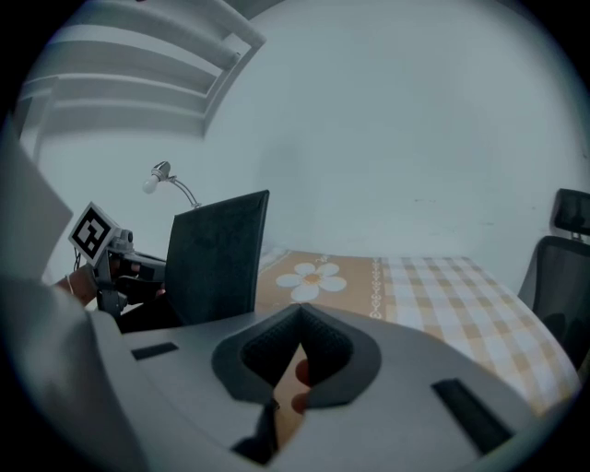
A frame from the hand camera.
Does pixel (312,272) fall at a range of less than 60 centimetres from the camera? Yes.
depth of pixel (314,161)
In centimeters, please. Roughly 44.1 centimetres.
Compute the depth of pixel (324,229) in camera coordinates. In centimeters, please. 48.4 centimetres.
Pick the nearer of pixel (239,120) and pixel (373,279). Going with pixel (373,279).
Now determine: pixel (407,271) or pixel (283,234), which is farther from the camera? Pixel (283,234) is more distant.
